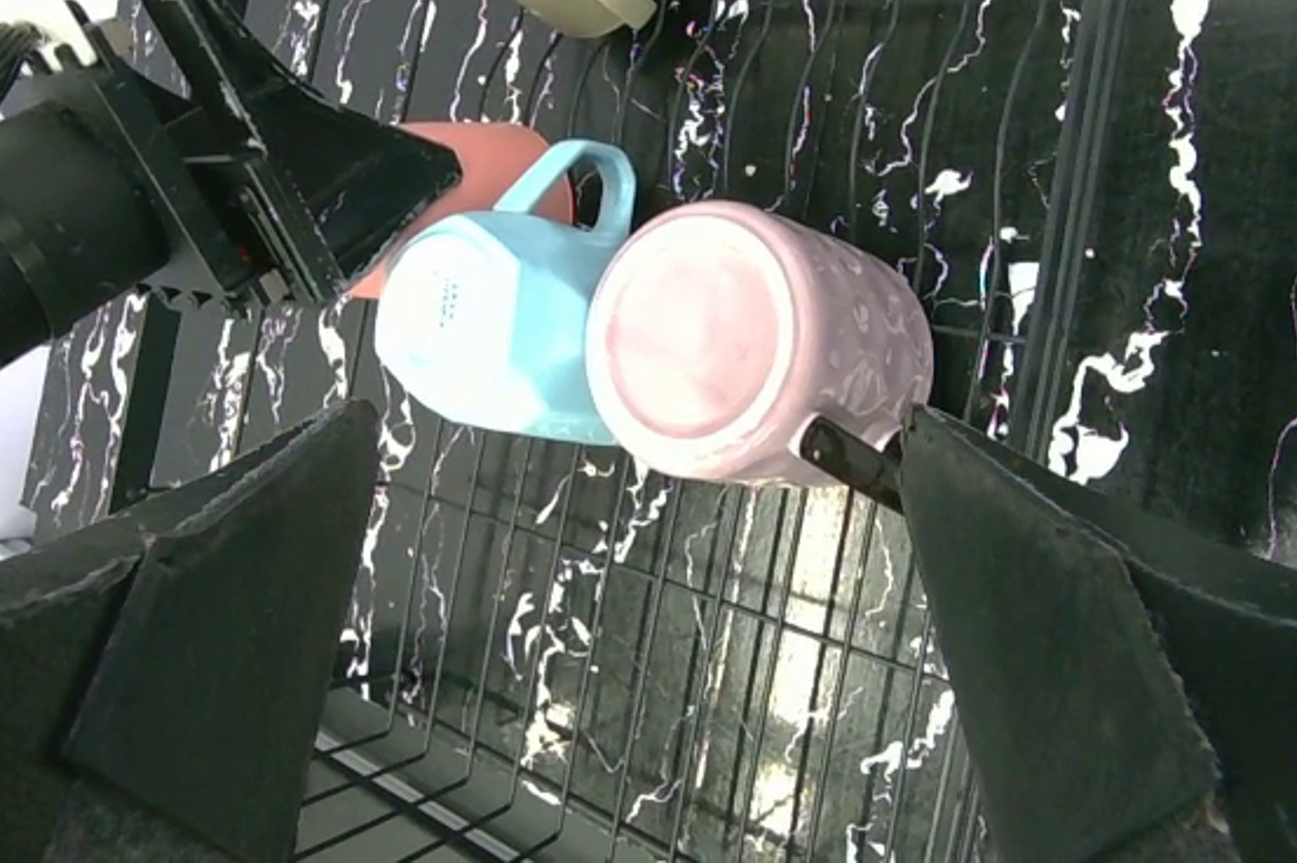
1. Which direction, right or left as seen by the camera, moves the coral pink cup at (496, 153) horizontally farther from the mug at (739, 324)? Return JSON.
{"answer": "left"}
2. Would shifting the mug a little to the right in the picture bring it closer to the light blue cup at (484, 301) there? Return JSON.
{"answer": "no"}
